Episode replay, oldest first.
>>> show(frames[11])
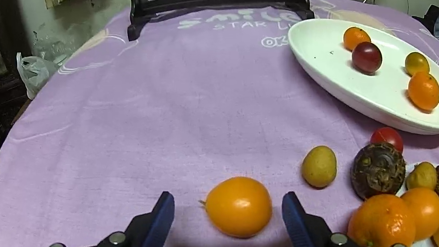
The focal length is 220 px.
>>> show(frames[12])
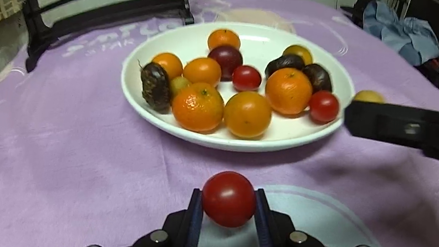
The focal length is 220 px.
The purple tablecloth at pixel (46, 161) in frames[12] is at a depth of 16.3 centimetres.
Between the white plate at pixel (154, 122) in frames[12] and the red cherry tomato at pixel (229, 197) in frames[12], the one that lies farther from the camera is the white plate.
